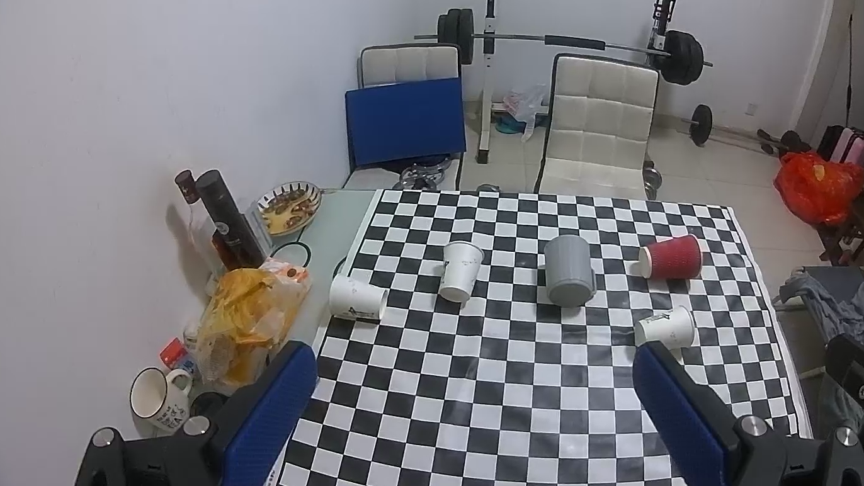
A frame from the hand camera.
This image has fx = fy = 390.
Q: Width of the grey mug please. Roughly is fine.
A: 8 cm.
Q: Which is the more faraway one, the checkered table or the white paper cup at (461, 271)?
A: The white paper cup.
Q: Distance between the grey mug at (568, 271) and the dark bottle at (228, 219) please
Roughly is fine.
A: 59 cm.
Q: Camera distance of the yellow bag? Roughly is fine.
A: 45 cm.
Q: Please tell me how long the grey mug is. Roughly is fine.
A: 13 cm.
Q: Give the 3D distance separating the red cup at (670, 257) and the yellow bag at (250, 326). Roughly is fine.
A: 70 cm.
